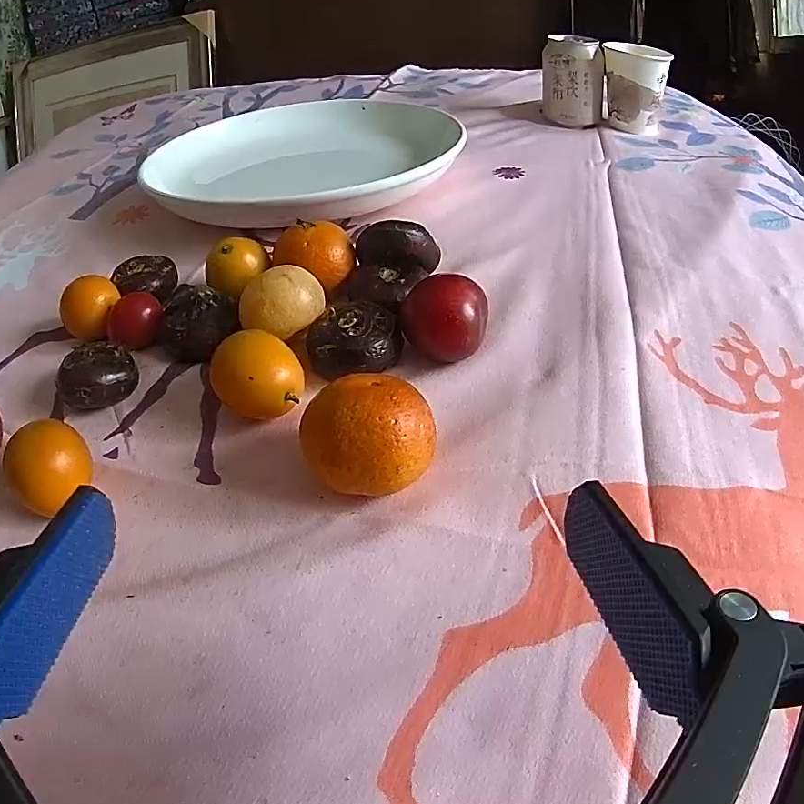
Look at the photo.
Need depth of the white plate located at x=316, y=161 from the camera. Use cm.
45.7 cm
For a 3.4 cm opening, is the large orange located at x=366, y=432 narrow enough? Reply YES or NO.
NO
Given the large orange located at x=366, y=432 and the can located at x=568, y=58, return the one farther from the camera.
the can
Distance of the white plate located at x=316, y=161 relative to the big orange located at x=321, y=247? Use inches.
7.9 in
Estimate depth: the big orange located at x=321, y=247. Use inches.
11.1 in
